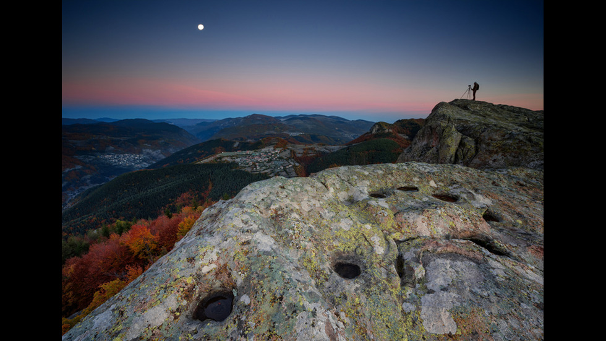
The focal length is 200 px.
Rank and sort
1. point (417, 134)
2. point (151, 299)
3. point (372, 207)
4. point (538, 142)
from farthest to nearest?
point (417, 134)
point (538, 142)
point (372, 207)
point (151, 299)

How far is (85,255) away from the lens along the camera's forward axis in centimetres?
4666

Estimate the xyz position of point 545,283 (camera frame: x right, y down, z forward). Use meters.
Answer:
(2.43, 1.13, 2.01)

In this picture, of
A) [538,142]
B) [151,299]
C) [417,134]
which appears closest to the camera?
[151,299]

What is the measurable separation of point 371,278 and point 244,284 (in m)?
3.80

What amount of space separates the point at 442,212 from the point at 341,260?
16.8 feet

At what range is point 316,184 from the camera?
33.8 ft

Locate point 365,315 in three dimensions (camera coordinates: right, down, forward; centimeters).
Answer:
(163, 381, 525)

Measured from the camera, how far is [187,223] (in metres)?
32.0

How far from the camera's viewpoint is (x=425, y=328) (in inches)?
203

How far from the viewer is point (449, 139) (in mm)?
22469

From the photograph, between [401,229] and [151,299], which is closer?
[151,299]

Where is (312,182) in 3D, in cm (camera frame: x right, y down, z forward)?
(50, 64, 1038)

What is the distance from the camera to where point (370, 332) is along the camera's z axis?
5.01m

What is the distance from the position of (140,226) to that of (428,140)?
187 ft

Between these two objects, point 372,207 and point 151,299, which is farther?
point 372,207

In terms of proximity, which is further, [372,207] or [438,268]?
[372,207]

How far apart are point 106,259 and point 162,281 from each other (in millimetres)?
51463

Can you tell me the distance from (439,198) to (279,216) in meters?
9.01

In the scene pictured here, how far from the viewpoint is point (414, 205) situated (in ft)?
31.0

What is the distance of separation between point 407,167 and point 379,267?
28.3ft

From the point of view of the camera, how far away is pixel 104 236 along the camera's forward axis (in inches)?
2375

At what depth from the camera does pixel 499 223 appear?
910cm
